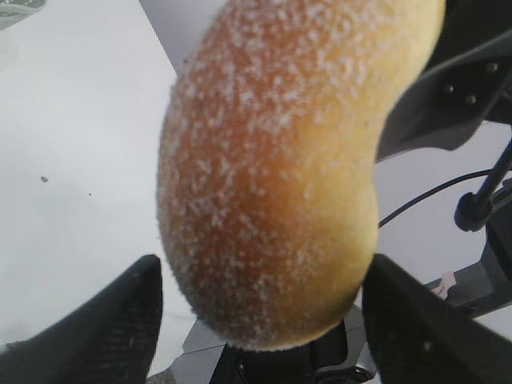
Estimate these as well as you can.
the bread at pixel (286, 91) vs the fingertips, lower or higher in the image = higher
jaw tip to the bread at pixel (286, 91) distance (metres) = 0.065
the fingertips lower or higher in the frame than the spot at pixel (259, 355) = higher
